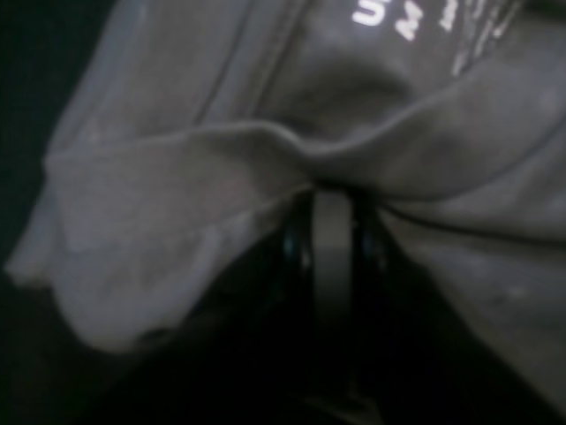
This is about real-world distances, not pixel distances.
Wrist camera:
how far apart the spot at pixel (516,286) and the spot at pixel (395,84)
Reply in plain English. roughly 5.1 cm
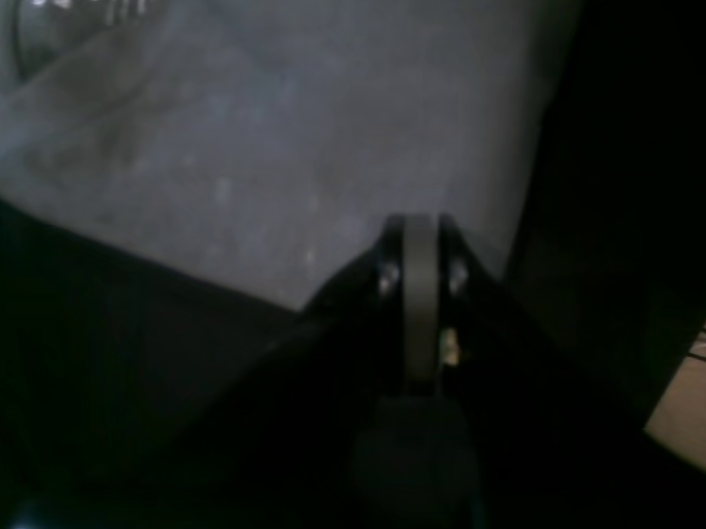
how far apart the T-shirt at (259,125) and the spot at pixel (25,116)
Reply in plain English. roughly 10.6 cm
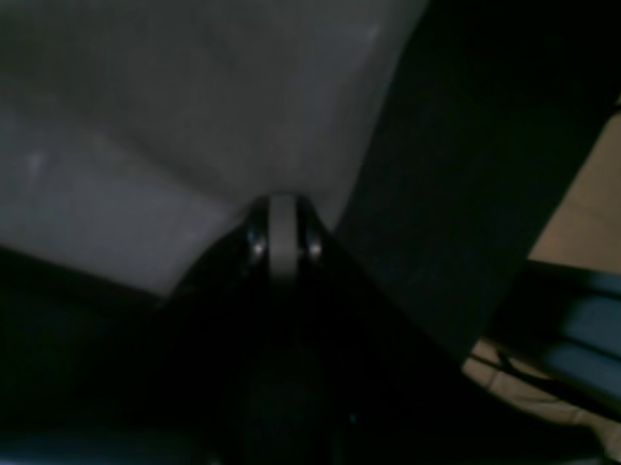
how far apart the grey fabric at (118,116) and the spot at pixel (435,208)
Reply in plain English. roughly 10.6 cm
